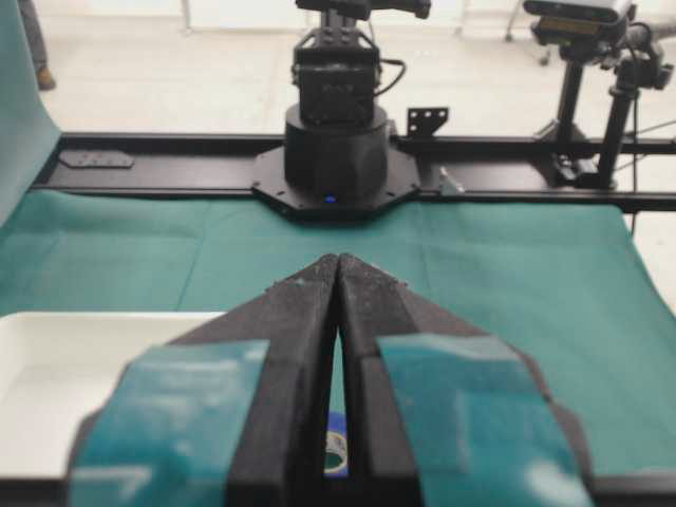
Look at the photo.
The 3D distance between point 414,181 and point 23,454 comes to 548mm.
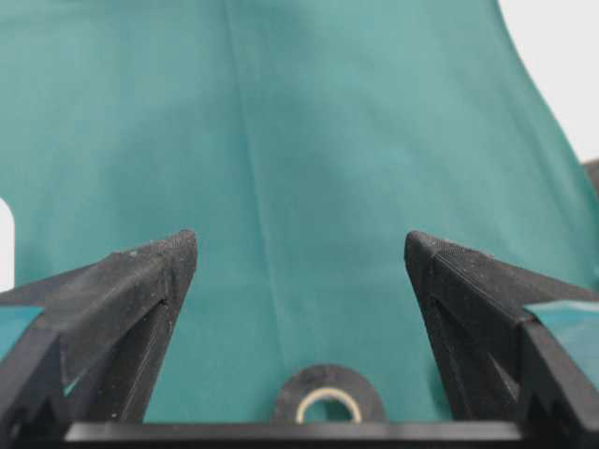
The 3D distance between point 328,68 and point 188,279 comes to 361mm.
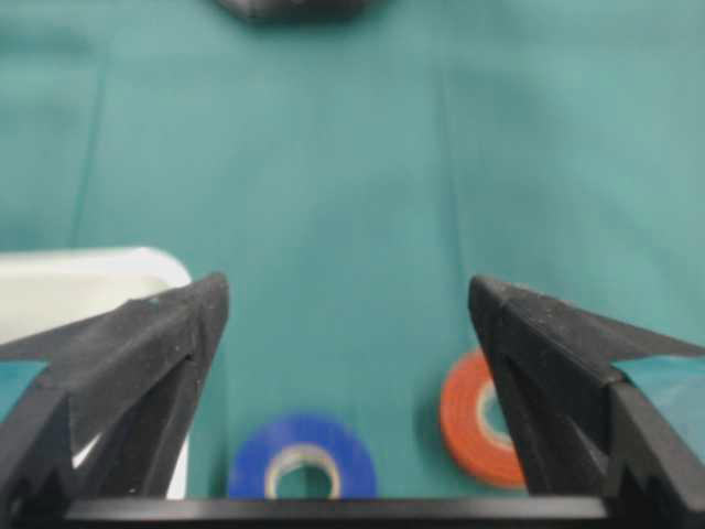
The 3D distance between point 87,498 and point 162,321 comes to 37mm.
